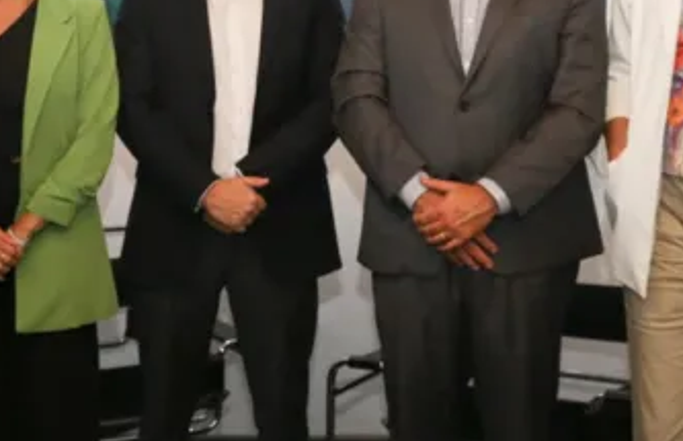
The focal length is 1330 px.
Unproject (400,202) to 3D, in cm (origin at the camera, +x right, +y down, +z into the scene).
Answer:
(12, -4, 273)

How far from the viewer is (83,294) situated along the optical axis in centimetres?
277

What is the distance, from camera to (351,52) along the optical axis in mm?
2840

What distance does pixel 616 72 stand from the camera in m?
2.79

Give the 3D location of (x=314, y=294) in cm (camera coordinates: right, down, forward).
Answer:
(-6, 16, 300)

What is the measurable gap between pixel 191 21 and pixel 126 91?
213 mm

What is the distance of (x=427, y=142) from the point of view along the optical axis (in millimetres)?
2746

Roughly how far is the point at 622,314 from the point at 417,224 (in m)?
1.13

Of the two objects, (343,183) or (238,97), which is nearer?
(238,97)

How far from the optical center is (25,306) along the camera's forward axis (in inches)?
107

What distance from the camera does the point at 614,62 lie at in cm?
280

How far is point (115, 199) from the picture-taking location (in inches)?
169

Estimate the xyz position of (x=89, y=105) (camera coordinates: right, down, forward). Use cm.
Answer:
(-53, -24, 278)

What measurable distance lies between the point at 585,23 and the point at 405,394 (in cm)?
85

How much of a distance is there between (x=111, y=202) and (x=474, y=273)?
72.7 inches

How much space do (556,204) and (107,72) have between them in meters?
0.98

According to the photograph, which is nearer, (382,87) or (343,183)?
(382,87)

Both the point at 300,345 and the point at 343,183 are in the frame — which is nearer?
the point at 300,345

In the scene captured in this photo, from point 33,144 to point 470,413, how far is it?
1229 millimetres

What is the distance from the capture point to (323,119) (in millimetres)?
2908

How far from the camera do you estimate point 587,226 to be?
9.20 ft
